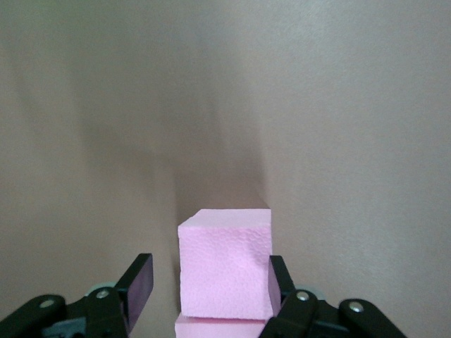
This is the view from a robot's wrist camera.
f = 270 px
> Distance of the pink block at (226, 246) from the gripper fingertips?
0.020 metres, roughly.
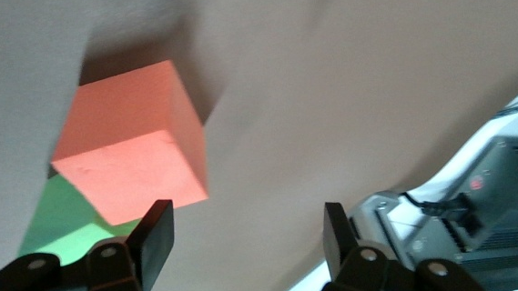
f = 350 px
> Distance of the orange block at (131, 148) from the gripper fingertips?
0.066 metres, roughly.
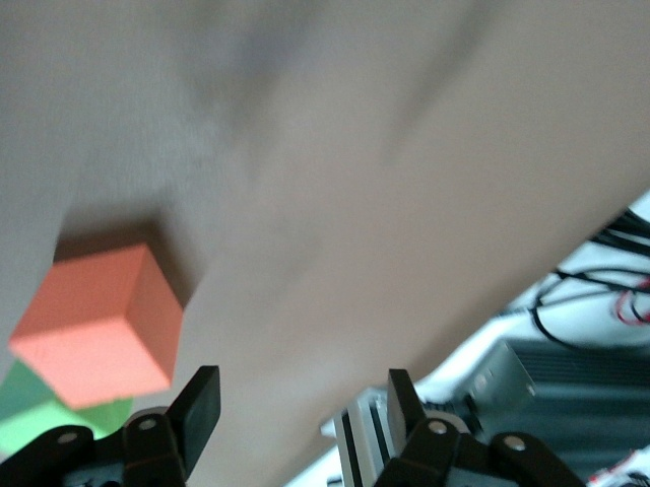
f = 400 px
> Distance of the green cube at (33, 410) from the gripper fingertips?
0.177 metres, roughly.
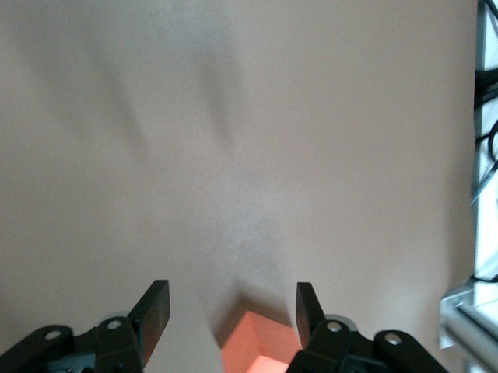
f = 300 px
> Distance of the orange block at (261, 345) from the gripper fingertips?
0.140 metres, roughly.
